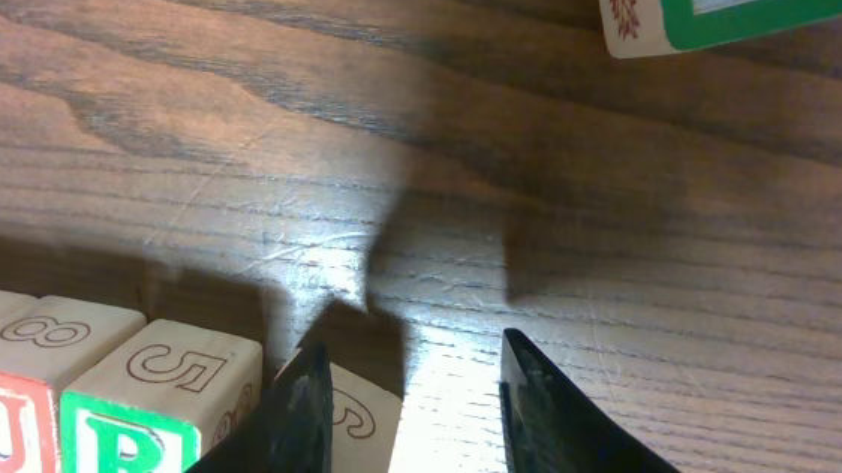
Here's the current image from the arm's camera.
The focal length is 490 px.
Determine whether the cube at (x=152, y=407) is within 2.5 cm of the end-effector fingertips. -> No.
